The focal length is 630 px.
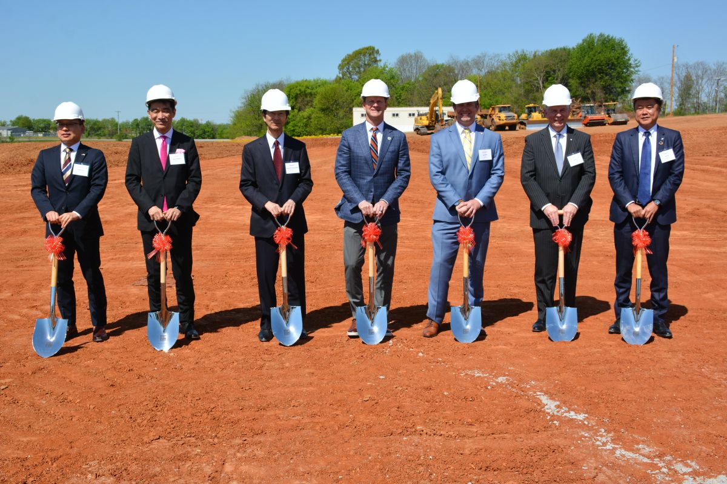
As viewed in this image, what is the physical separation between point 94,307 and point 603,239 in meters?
9.08

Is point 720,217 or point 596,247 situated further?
point 720,217

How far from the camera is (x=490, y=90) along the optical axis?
7819 centimetres

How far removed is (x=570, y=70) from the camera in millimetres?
72062

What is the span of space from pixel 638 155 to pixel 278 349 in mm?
3999

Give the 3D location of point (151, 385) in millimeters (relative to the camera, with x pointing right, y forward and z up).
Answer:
(-1732, 5188, -1172)

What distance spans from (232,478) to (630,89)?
2993 inches

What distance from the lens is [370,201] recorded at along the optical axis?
6.26 m

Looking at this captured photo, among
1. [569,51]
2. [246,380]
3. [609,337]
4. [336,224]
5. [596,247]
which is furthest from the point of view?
[569,51]

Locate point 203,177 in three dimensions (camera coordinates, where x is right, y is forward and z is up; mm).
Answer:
(-5546, 21953, 2233)

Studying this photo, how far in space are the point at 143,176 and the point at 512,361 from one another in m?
3.93

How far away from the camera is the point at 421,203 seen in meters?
16.6

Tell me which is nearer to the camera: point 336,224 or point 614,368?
point 614,368

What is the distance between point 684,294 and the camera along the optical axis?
314 inches

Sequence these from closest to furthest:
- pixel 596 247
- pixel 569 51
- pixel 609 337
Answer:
pixel 609 337 → pixel 596 247 → pixel 569 51

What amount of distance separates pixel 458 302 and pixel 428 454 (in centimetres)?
385

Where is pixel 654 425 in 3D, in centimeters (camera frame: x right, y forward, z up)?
(201, 437, -126)

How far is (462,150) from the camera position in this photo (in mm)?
6215

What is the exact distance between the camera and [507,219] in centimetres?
1415

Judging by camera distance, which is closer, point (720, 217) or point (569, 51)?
point (720, 217)

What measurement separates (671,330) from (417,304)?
278 centimetres

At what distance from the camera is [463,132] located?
625cm

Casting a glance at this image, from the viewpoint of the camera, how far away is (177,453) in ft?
13.4
